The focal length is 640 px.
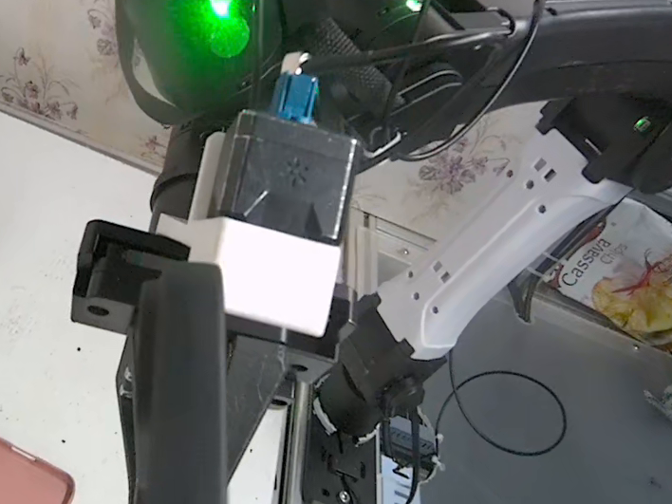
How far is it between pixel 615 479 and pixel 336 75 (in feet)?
2.253

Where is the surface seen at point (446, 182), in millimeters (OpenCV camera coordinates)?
(136, -88, 903)

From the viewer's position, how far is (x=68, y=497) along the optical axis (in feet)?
1.630

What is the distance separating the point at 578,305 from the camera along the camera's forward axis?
3.288ft

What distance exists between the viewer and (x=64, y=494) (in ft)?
1.633

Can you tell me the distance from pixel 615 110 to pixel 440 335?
202 mm

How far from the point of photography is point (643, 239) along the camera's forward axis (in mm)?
929

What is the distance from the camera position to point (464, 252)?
0.540 meters

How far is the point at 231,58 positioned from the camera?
0.741 ft

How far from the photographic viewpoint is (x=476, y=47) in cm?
28.9

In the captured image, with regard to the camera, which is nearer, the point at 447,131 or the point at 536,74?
the point at 447,131

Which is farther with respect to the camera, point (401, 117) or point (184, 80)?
point (401, 117)

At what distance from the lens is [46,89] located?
815 millimetres

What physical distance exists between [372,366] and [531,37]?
1.103 feet

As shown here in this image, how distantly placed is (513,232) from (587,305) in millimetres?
529

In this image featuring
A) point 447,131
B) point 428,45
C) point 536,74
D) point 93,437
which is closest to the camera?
point 428,45

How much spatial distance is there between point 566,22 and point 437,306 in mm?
266

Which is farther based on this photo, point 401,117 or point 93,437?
point 93,437

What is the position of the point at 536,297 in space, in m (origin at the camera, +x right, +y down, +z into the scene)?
(0.259, 0.055, 0.972)

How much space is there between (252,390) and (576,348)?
2.613ft

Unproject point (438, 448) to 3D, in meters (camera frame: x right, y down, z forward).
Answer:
(0.094, 0.184, 0.705)

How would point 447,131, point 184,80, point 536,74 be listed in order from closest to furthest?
point 184,80, point 447,131, point 536,74

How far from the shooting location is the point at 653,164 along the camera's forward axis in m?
0.467
